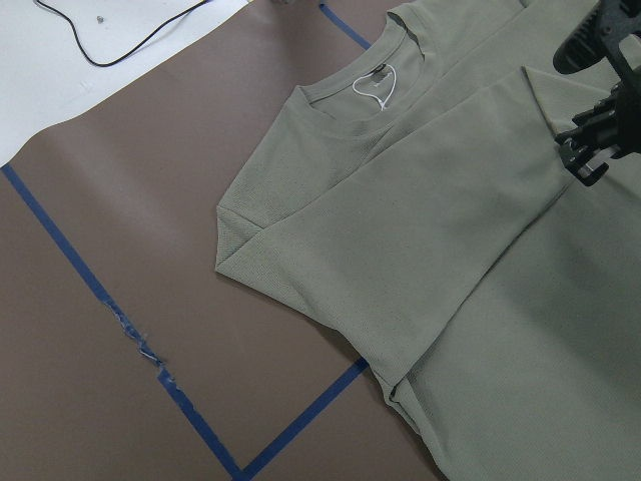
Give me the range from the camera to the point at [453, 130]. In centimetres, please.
about 49.6 centimetres

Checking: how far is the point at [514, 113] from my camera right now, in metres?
about 0.508 metres

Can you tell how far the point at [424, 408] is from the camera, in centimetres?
about 39.8 centimetres

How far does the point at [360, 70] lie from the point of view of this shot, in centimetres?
about 53.5 centimetres

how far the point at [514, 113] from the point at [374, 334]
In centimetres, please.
about 29.1 centimetres

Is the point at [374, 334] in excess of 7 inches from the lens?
yes

